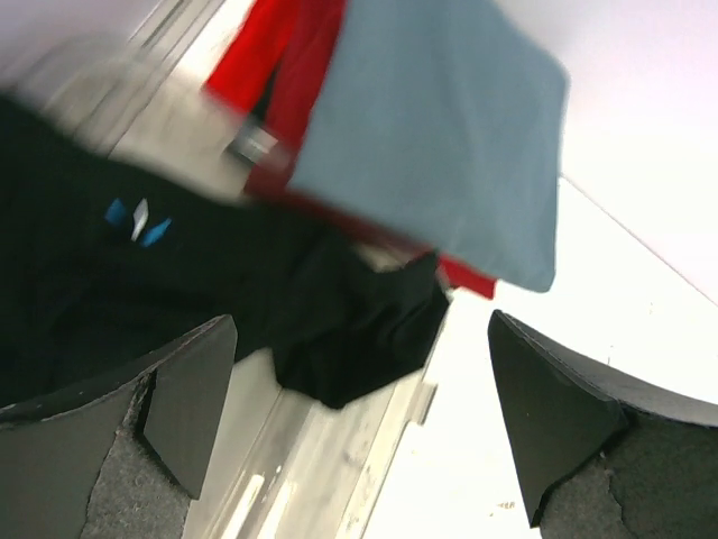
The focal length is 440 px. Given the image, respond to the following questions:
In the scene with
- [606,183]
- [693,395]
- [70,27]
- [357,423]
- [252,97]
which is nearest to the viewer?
[70,27]

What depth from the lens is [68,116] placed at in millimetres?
284

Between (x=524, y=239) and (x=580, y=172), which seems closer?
(x=524, y=239)

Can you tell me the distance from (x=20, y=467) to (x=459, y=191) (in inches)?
12.16

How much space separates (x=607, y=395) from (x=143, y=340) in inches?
10.58

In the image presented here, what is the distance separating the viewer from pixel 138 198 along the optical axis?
27.0 centimetres

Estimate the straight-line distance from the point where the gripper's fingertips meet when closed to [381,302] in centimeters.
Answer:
15.3

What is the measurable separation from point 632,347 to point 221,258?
54.7 centimetres

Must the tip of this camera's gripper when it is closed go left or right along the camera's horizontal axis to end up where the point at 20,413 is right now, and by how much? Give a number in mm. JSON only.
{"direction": "left", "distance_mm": 55}

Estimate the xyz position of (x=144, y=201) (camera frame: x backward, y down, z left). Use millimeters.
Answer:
(-272, -44, 138)

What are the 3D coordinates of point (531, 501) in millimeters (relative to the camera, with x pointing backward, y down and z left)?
(-112, 59, -43)

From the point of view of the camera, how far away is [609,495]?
0.249 ft

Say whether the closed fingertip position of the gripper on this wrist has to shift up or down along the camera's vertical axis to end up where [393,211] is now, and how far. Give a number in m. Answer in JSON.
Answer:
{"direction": "up", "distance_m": 0.061}

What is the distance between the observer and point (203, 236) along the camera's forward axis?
291mm

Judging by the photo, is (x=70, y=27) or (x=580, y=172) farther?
(x=580, y=172)

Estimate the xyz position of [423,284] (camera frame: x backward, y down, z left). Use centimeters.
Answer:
(-30.6, 0.9, -4.0)

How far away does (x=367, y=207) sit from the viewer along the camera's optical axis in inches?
11.95

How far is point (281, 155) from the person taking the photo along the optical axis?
311mm

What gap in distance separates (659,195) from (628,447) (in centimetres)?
59.3

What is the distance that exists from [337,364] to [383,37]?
24.5cm

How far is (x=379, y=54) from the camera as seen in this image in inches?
12.43

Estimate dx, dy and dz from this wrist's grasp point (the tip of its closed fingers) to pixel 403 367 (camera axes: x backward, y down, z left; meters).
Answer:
(-0.166, 0.050, -0.029)

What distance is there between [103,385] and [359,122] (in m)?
0.256

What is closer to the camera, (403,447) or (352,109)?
(352,109)

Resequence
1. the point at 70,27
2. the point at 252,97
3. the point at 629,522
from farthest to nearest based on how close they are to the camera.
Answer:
the point at 252,97
the point at 70,27
the point at 629,522

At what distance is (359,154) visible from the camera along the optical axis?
0.995 feet

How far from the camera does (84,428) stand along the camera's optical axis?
7.1 cm
